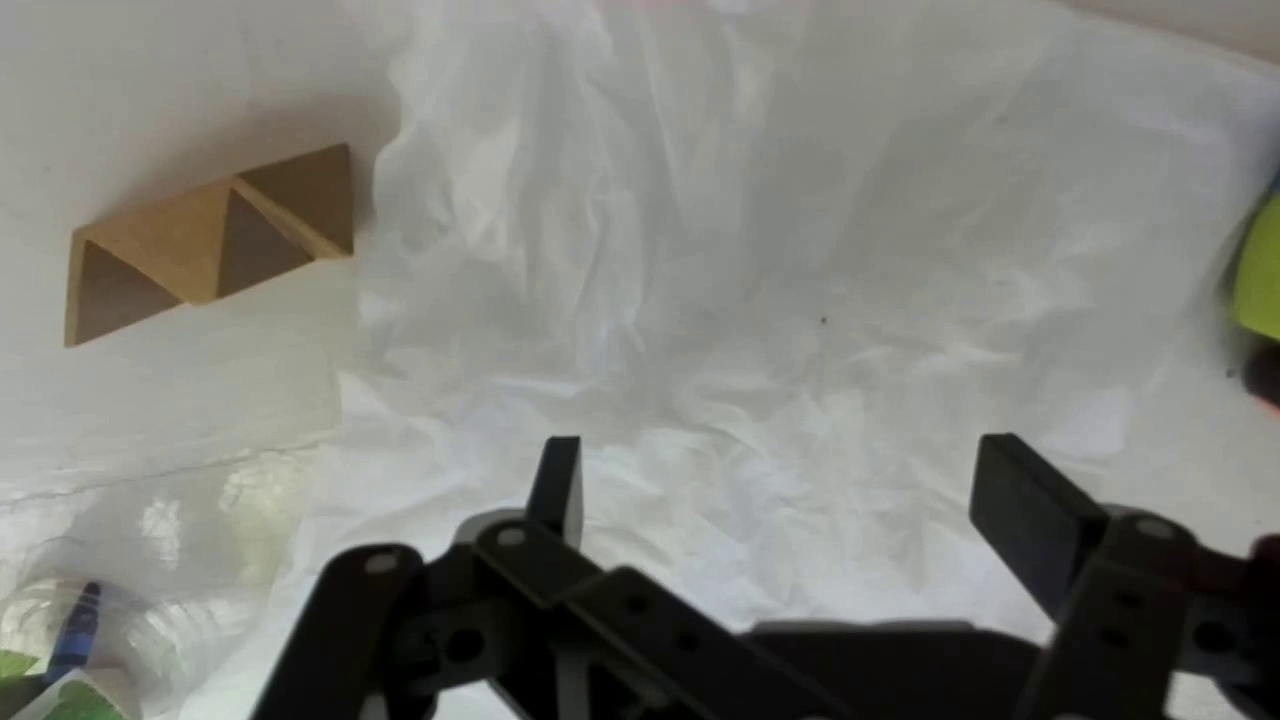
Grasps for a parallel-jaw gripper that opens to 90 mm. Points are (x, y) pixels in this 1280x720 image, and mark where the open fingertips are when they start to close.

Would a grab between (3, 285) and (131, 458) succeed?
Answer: No

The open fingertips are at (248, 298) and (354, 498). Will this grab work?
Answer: No

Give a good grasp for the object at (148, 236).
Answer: [[162, 138], [270, 329]]

